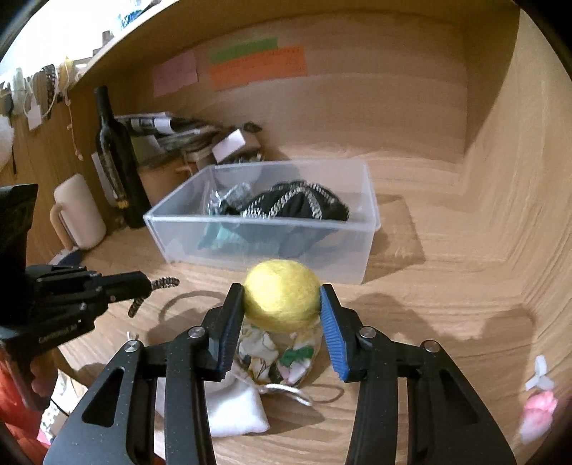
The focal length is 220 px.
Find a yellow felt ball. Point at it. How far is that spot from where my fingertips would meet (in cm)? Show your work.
Where the fingertips would meet: pixel (282, 296), depth ≈ 12.9 cm
Yellow felt ball: pixel (281, 300), depth ≈ 10.8 cm
Ahead = object depth − fingertip depth = 10.8 − 12.9 = -2.1 cm
Right of the fingertips ≈ -0.1 cm
Down from the fingertips ≈ -0.4 cm
Total distance = √(ahead² + right² + down²) = √((-2.1)² + (-0.1)² + (-0.4)²) = 2.1 cm
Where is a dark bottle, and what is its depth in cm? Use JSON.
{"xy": [116, 152], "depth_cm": 28.6}
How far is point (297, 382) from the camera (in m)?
0.132
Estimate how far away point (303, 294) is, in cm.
11.0
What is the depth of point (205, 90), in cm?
38.1
